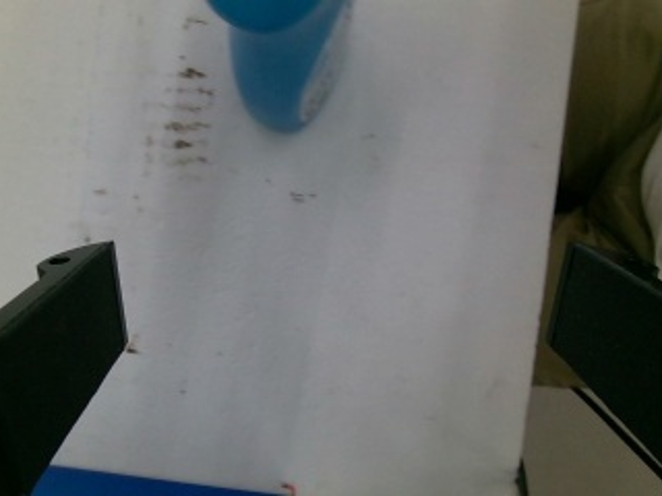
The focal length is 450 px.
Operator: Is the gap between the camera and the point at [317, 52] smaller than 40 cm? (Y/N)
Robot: Y.
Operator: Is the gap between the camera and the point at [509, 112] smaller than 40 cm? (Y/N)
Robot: Y.
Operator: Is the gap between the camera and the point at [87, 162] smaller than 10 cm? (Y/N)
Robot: N.
